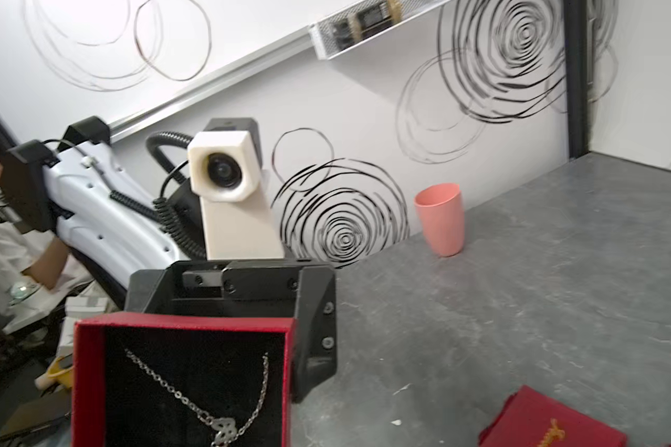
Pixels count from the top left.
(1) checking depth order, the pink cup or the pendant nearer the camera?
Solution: pendant
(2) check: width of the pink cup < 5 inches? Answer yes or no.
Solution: yes
